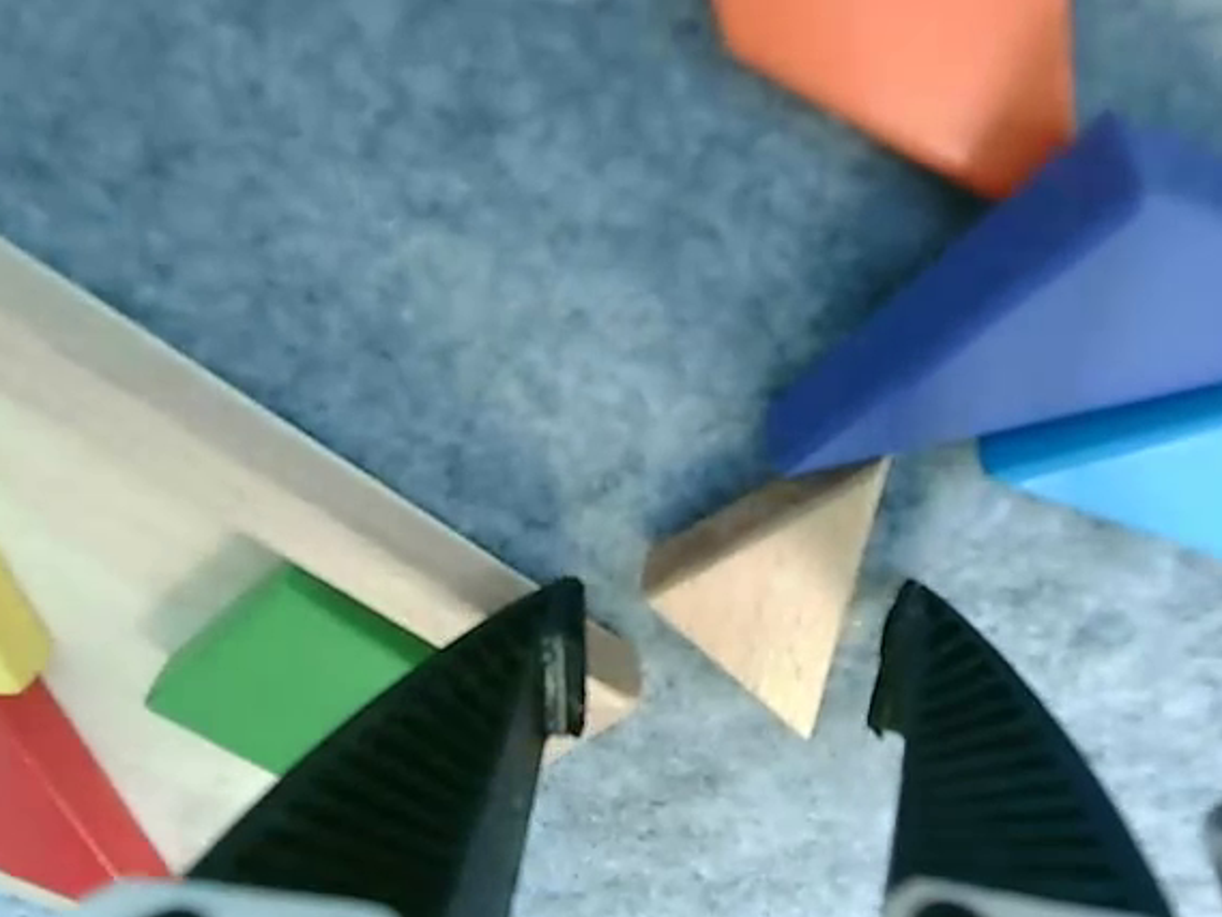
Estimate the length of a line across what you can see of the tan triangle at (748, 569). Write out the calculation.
Actual size ≈ 2.4 cm
Edges: (659, 543), (849, 599)
Size in the image = √((849 − 659)² + (599 − 543)²) = 198 px
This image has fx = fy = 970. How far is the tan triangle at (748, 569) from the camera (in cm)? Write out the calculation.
Depth = focal length × actual size ÷ size in the image = 970 × 2.4 ÷ 198 = 11.8 cm
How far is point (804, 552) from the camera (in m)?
0.108
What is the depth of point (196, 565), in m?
0.125
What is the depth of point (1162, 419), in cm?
9.6
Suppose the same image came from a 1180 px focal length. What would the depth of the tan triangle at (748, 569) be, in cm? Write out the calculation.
Depth = focal length × actual size ÷ size in the image = 1180 × 2.4 ÷ 198 = 14.3 cm
